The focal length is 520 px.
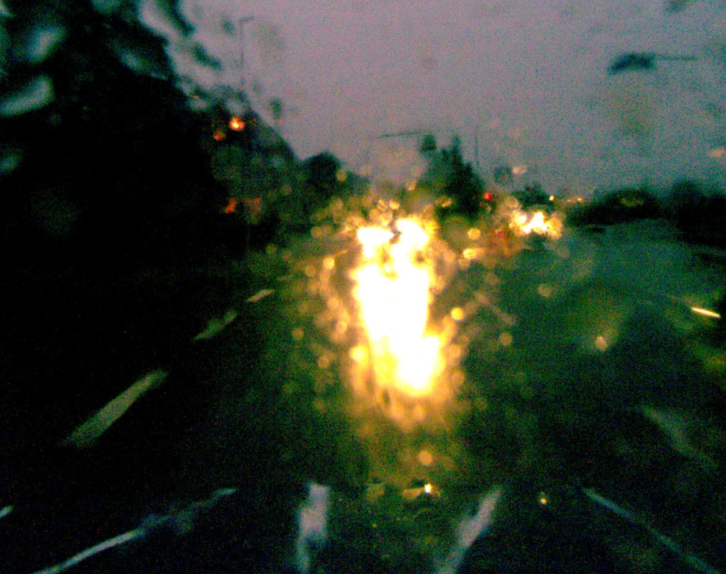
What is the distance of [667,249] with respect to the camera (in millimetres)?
22063

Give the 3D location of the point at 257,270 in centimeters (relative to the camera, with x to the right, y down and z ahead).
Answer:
(-315, -49, 1538)

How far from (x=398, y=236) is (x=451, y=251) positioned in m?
4.88

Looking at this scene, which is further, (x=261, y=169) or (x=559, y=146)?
(x=261, y=169)

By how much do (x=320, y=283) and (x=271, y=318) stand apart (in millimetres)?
4677

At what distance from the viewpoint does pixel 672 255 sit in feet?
65.5

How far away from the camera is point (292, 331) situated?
7714 millimetres

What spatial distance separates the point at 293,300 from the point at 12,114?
442 inches

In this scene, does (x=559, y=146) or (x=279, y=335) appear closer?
(x=279, y=335)

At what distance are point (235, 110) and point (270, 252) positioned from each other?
23177mm

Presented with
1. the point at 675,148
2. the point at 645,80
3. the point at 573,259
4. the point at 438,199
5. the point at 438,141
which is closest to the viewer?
the point at 645,80

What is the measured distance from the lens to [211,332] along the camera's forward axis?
775 cm

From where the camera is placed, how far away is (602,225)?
140 feet

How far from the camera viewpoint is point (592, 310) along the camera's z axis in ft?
29.4

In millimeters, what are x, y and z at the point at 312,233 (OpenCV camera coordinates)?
(-3887, -4104, 39817)

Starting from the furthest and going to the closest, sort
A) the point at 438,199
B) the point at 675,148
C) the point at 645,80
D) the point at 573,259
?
the point at 438,199 → the point at 675,148 → the point at 573,259 → the point at 645,80

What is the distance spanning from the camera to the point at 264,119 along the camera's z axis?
45.7 m

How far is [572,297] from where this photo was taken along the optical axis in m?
10.3

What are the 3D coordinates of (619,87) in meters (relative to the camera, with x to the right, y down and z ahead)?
(7.57, -5.89, 15.57)

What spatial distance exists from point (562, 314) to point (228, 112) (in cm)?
3658

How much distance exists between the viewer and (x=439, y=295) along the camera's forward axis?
35.4ft

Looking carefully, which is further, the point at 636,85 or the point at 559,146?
the point at 559,146

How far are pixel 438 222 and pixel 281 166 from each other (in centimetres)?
1324
